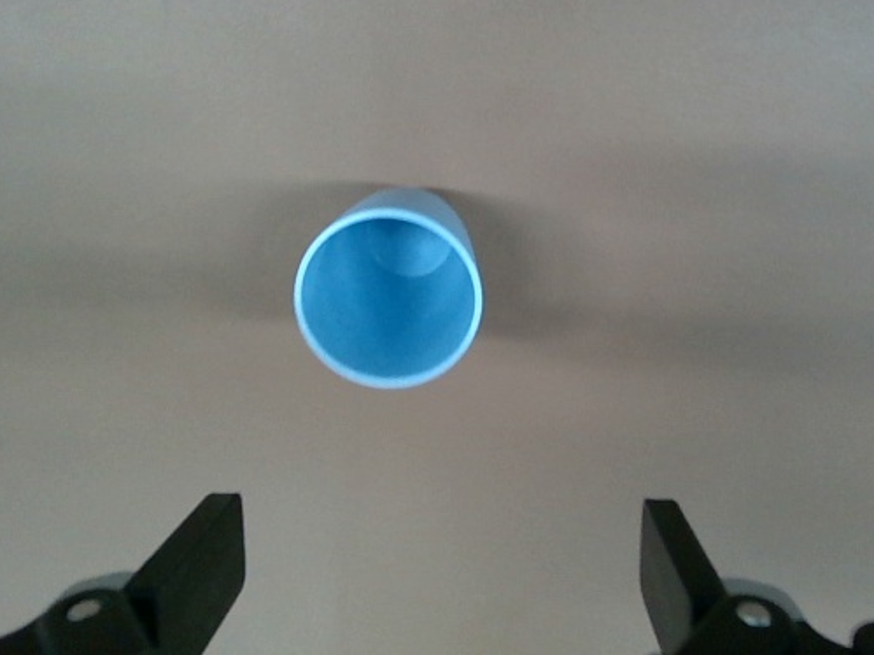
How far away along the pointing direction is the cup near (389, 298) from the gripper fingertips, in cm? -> 20.0 cm
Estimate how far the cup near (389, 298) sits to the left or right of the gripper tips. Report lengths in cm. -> Left by 4.2 cm
